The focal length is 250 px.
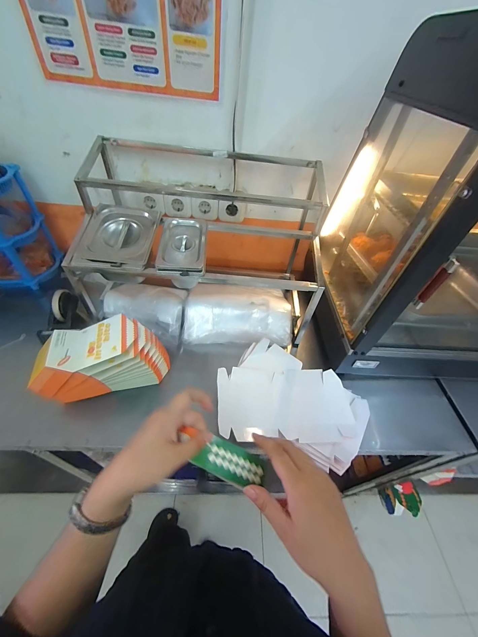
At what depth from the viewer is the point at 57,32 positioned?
517 mm

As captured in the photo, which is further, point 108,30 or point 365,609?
point 108,30

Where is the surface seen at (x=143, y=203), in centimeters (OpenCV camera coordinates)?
(-28.7, -34.4, 74.1)

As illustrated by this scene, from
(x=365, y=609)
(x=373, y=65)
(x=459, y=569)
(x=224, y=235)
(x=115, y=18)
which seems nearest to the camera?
(x=365, y=609)

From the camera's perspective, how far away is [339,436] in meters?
0.542

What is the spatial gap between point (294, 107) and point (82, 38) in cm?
48.8

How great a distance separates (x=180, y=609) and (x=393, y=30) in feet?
3.292

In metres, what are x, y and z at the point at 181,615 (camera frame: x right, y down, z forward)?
(-0.053, 0.275, 0.228)

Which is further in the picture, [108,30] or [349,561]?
[108,30]

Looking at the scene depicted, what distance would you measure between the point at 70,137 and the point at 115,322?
0.530 meters

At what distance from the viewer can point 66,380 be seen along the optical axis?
505 mm

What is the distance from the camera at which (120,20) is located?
19.93 inches

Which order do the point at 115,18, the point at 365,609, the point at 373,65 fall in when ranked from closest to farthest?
the point at 365,609 → the point at 115,18 → the point at 373,65

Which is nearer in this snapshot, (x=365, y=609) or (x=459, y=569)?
(x=365, y=609)

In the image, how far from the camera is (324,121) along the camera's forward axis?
0.644 metres

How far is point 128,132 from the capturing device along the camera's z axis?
662 mm

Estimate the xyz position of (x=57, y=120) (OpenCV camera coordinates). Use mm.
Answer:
(-458, -499, 622)

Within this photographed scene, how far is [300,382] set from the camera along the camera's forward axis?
63.1cm

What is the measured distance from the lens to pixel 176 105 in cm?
61.8

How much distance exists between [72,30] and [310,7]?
49.3cm

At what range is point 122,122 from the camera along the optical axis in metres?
0.645

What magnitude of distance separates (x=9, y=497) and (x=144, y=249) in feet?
4.343

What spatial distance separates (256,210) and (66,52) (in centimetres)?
55.7
